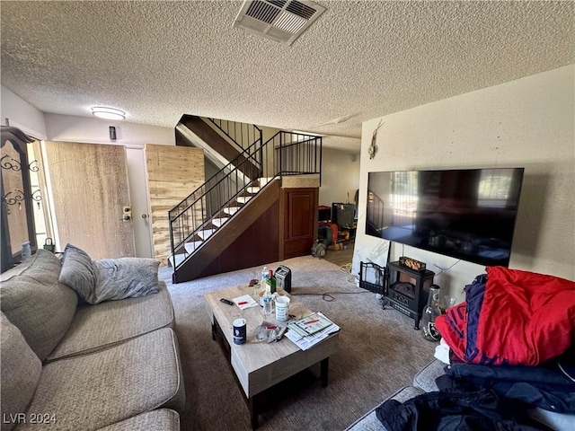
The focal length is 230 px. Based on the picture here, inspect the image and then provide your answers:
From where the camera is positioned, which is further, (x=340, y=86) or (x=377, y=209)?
(x=377, y=209)

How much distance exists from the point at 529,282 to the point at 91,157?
4932 millimetres

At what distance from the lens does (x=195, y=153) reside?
13.6ft

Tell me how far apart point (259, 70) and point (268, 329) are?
2024 millimetres

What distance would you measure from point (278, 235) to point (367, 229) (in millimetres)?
1671

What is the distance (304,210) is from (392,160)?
187 cm

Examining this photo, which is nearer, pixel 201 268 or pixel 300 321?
pixel 300 321

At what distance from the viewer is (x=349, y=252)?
501cm

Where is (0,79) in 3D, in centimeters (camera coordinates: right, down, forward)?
(-258, -123, 210)

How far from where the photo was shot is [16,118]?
2.51m

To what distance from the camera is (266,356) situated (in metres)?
1.43

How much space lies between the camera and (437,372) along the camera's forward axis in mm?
1250

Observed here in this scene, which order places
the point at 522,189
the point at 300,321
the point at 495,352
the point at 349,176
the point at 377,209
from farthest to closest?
1. the point at 349,176
2. the point at 377,209
3. the point at 522,189
4. the point at 300,321
5. the point at 495,352

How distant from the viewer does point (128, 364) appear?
4.26 ft

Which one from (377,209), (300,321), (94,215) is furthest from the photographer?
(94,215)

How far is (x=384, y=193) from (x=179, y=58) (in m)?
2.49

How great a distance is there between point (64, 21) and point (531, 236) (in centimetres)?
373

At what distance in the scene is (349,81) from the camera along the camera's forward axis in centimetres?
210

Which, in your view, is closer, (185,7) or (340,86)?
(185,7)

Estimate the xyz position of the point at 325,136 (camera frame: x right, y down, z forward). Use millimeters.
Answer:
(770, -1604, 4707)

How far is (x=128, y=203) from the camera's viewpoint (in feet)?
12.4

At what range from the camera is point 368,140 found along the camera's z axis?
11.2ft

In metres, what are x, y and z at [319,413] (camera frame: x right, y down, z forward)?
(0.21, 1.27, 1.50)
